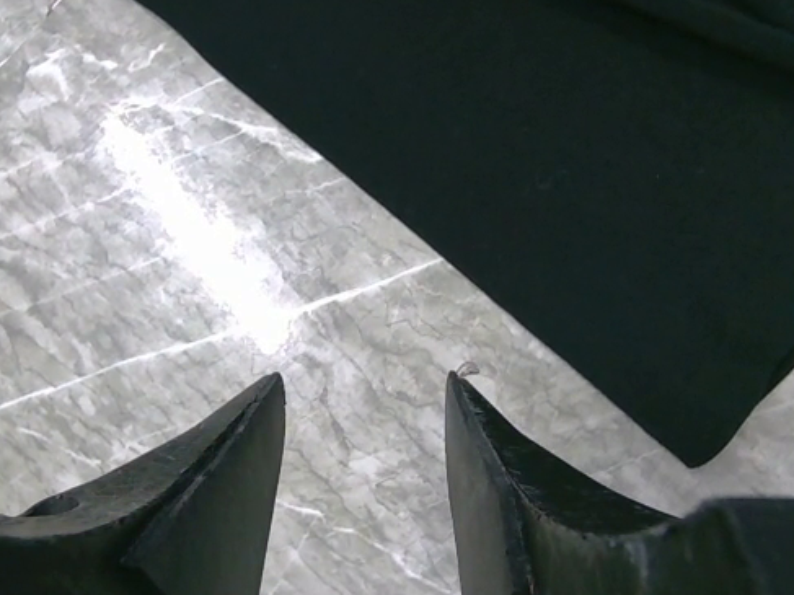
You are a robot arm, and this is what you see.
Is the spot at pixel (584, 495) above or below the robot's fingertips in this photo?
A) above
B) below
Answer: B) below
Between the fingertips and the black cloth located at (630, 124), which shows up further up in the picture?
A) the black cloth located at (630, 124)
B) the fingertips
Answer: A) the black cloth located at (630, 124)
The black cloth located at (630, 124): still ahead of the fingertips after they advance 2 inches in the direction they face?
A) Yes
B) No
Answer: A) Yes
